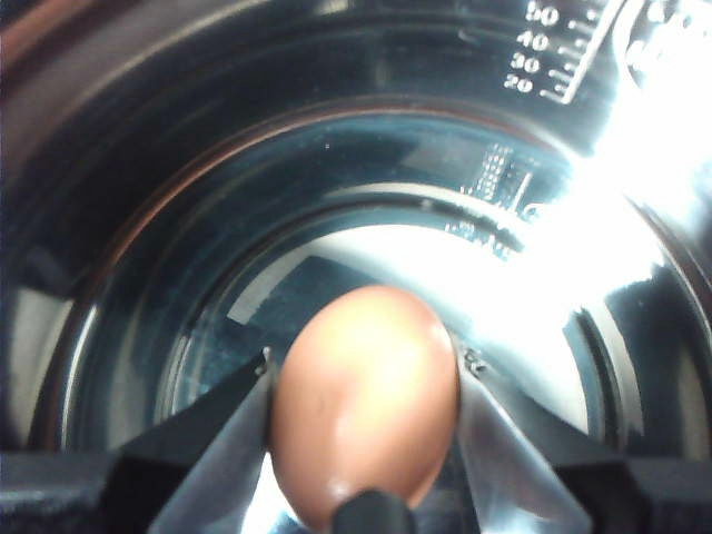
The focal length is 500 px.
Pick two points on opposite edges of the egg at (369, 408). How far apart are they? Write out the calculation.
Real size ≈ 4.0 cm
Edges: (273, 408), (457, 408)
Size in the image = 457 - 273 = 184 px
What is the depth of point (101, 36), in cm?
9.8
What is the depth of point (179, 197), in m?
0.138
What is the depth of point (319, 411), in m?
0.099
